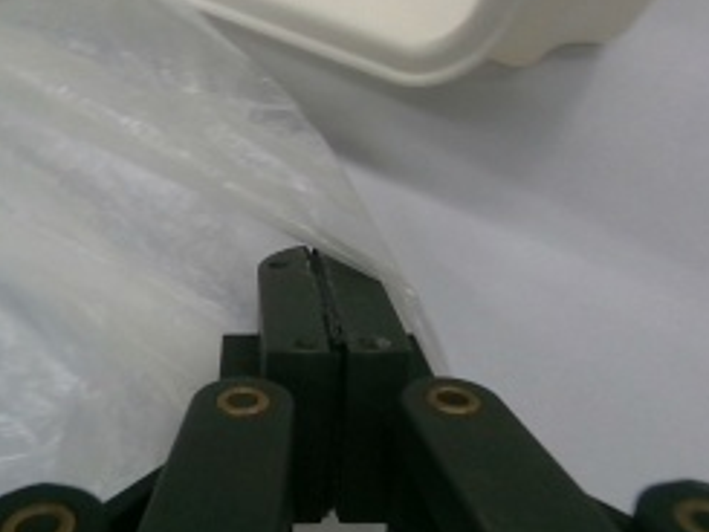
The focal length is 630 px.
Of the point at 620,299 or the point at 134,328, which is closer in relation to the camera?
the point at 134,328

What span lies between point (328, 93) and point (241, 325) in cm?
5.7

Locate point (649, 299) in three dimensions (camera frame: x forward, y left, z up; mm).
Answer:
(120, -52, -6)

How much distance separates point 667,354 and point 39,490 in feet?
0.339

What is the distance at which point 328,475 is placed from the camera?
0.265 ft

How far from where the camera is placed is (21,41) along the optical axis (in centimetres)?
13.1

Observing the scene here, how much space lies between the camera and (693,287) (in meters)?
0.122

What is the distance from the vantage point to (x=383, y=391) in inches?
3.04

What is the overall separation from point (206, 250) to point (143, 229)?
1.1cm

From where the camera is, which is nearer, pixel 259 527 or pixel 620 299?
pixel 259 527

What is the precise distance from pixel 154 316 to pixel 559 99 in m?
0.095

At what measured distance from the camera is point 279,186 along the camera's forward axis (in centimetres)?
10.9

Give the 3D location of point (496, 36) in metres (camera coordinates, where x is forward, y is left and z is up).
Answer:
(0.099, -0.021, 0.035)

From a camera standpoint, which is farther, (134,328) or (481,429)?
(134,328)

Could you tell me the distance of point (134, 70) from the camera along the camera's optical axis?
12.7 centimetres

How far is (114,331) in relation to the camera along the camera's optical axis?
0.301 feet

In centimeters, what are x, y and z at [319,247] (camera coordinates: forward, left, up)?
(10.4, 0.6, 0.3)

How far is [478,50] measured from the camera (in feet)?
0.330

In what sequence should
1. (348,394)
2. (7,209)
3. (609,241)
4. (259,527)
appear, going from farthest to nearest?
(609,241) > (7,209) > (348,394) > (259,527)

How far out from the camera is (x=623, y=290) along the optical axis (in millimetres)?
121

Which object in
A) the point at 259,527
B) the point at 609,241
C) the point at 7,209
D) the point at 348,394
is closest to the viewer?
the point at 259,527

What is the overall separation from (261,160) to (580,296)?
0.062 m

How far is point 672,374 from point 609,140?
48mm
